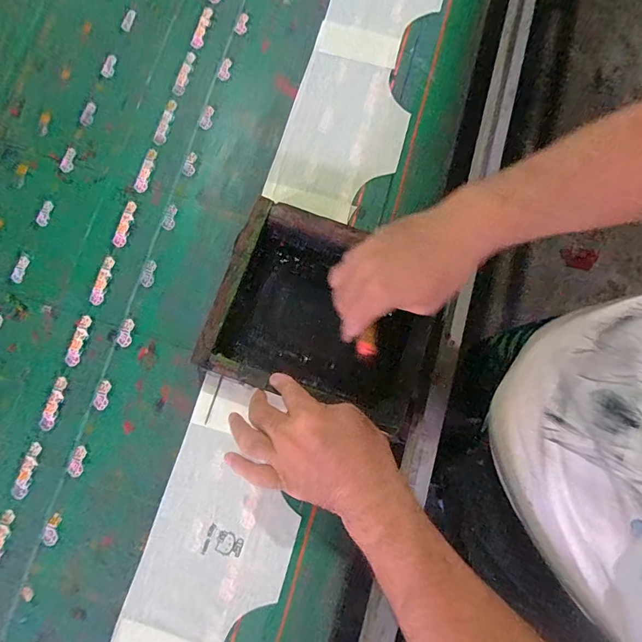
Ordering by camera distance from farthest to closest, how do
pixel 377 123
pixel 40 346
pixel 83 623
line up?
pixel 377 123, pixel 40 346, pixel 83 623

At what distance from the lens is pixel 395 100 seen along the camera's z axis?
0.562m

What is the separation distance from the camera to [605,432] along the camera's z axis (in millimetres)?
293

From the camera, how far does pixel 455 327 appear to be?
51.8 centimetres

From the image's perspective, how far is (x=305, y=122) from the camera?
0.555m

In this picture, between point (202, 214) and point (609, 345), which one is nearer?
point (609, 345)

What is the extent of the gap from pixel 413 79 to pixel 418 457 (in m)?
0.491

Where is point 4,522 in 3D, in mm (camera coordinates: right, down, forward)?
(-348, 221, 459)

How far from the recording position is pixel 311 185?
538mm

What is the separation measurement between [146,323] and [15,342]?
0.515 ft

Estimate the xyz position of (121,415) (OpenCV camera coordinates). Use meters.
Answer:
(-0.230, 0.109, 0.484)

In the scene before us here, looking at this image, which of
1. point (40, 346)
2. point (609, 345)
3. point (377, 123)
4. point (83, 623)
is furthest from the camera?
point (377, 123)

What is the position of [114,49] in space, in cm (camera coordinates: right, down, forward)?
(-28.5, -37.5, 57.8)

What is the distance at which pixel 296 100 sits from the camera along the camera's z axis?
558mm

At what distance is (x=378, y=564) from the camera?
0.338 m

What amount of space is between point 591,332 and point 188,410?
416 mm

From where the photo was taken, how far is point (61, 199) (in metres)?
0.536

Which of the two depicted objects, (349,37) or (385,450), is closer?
(385,450)

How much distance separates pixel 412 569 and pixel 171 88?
0.624 m

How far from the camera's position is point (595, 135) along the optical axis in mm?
317

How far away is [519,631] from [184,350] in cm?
41.3

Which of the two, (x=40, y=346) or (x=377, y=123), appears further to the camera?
(x=377, y=123)

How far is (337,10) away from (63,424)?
0.647 m
